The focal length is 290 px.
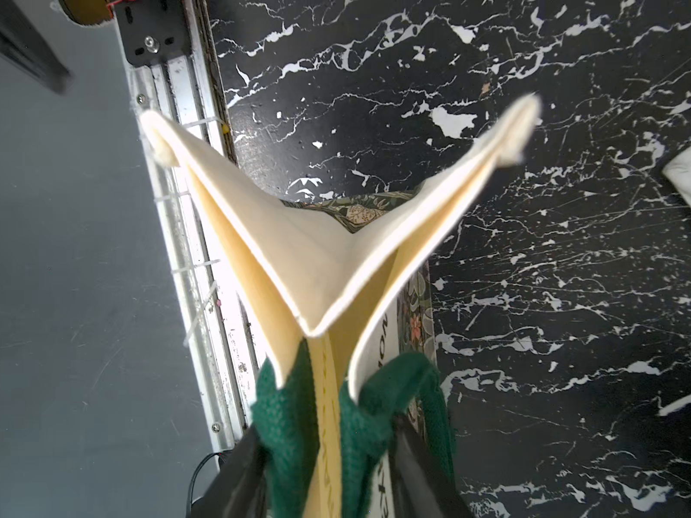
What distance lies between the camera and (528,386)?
30.3 centimetres

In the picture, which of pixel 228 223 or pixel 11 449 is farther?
pixel 11 449

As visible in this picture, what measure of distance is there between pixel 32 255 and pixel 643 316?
2.179ft

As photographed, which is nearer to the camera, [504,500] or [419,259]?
[419,259]

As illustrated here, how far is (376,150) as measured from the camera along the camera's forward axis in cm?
29.3

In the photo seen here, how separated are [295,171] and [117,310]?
0.857 feet

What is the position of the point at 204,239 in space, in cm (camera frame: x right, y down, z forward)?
(-15.7, -2.0, 31.5)

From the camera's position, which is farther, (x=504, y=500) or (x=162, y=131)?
(x=504, y=500)

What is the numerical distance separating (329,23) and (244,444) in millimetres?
337

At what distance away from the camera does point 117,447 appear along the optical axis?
0.344 metres

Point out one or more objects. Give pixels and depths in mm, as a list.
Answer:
- handles [287, 402]: 72 mm

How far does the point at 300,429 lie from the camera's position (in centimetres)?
7.3

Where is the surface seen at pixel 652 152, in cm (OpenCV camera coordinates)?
(27.5, -8.9, 27.7)

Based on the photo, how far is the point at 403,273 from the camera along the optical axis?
8.0 cm

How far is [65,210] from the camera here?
32.3cm

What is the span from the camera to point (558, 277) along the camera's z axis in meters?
0.291

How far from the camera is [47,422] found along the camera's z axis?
1.146ft

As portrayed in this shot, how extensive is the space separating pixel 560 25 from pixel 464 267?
0.714 ft
